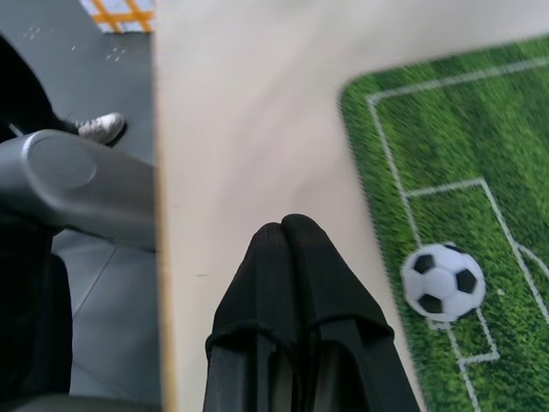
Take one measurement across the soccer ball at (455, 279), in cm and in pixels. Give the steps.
Physical size ≈ 2.4 cm
Edge pixels: (405, 289), (483, 275)
Size in pixels = √((483 − 405)² + (289 − 275)²) = 79 px
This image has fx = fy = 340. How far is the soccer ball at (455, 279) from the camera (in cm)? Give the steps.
Distance from the camera = focal length × physical size ÷ size in pixels = 340 × 2.4 ÷ 79 = 10.3 cm
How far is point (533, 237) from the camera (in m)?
0.12
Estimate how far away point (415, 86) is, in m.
0.15
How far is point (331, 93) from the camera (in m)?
0.15
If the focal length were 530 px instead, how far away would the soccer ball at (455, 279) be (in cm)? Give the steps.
Distance from the camera = focal length × physical size ÷ size in pixels = 530 × 2.4 ÷ 79 = 16.1 cm
